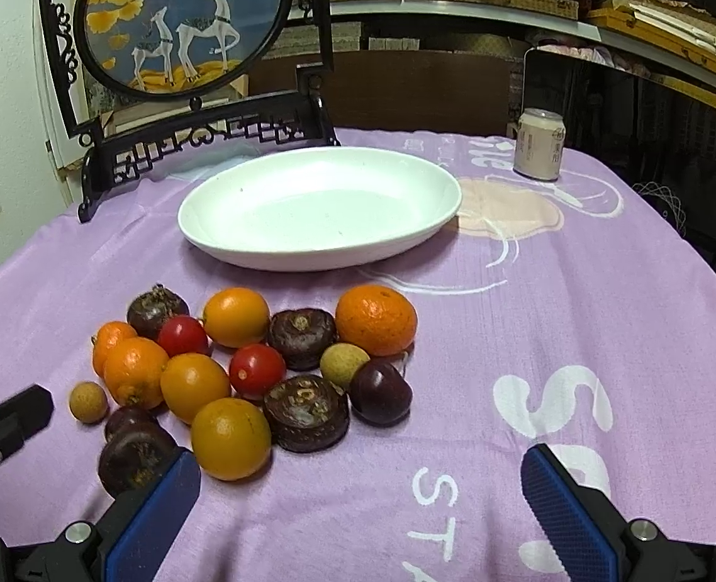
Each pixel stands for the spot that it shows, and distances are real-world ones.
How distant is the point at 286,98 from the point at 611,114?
8.242 feet

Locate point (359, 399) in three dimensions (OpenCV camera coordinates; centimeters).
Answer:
(0.1, 5.0, 17.5)

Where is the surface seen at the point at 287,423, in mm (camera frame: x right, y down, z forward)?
(-32, 59, 164)

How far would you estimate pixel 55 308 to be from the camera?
27.9 cm

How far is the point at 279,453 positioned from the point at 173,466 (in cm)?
8.7

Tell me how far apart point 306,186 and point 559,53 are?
94.0 cm

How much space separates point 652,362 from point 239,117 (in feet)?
1.895

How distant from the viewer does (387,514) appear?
144mm

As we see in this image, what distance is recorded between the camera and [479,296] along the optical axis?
0.262 m

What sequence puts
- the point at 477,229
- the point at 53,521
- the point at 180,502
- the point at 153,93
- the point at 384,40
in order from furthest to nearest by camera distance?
the point at 384,40, the point at 153,93, the point at 477,229, the point at 53,521, the point at 180,502

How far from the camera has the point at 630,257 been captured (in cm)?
30.0

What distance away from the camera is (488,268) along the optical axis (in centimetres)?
29.0

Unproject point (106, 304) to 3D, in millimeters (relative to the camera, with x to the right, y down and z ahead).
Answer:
(-211, 5, 276)

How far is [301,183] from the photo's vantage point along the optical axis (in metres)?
0.429

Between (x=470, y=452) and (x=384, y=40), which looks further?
(x=384, y=40)

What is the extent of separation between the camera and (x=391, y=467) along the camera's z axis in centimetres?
16.2

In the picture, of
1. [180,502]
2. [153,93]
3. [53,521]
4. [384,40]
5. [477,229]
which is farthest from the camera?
[384,40]

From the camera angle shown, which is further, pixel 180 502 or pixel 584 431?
pixel 584 431

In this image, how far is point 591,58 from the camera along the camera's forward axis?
0.884 m

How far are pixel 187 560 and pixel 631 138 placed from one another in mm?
2638

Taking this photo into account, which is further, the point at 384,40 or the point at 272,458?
the point at 384,40

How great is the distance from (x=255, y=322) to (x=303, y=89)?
1.451ft

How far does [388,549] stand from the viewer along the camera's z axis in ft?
0.428
